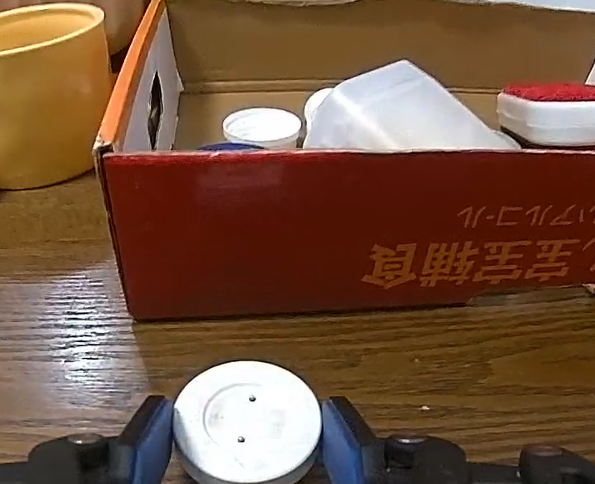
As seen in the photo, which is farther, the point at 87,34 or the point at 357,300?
the point at 87,34

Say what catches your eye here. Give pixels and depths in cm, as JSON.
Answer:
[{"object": "white container", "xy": [402, 112], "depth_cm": 24.1}, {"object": "white round disc", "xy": [247, 437], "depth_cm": 14.6}, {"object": "white jar", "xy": [262, 128], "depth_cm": 32.2}, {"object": "red cardboard box", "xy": [418, 245], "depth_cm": 21.5}, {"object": "yellow mug", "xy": [10, 98], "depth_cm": 27.3}]

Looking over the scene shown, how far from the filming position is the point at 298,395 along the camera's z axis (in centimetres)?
15.6

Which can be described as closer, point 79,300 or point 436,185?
point 436,185

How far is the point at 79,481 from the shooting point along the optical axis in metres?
0.083

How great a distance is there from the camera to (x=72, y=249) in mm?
263

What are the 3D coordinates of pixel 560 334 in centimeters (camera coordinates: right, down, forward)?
(10.4, 3.5, 22.8)

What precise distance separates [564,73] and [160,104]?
296 millimetres

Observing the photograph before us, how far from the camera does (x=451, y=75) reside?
16.46 inches

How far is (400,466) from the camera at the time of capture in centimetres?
10.4

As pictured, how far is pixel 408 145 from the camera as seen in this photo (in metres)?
0.234

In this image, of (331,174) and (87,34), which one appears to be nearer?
(331,174)

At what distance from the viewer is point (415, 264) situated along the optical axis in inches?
8.68

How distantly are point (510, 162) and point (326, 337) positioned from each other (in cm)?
8.9

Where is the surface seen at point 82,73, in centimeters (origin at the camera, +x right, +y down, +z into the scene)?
(-10.6, -8.6, 29.2)

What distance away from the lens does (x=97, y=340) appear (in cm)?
21.7

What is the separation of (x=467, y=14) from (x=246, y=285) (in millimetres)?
277

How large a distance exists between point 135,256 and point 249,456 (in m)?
0.091
